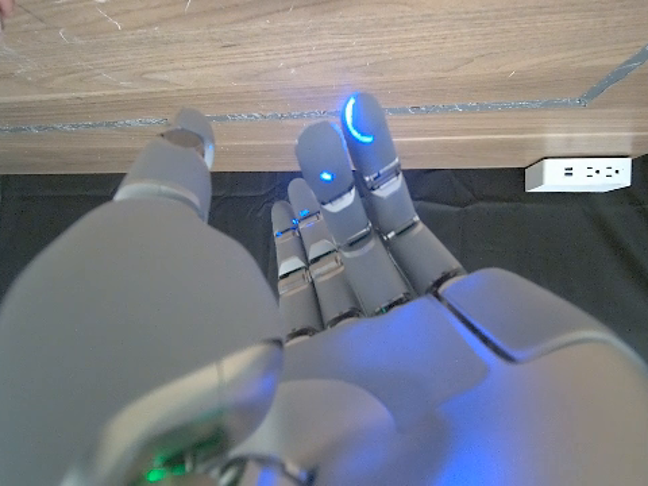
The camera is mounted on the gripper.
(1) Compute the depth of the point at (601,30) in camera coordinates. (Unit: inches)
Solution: Depth: 9in.
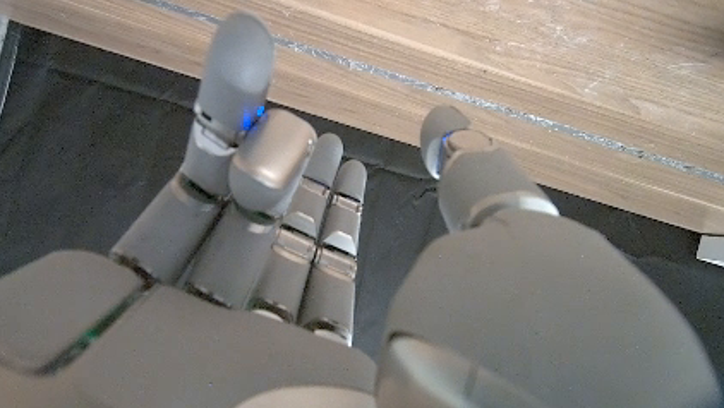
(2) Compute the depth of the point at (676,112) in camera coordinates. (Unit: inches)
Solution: Depth: 15in.
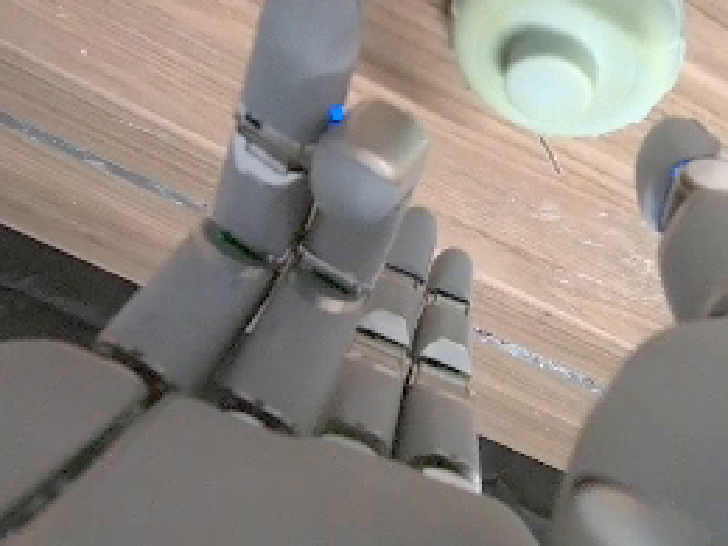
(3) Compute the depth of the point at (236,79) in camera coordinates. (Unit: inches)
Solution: Depth: 11in.
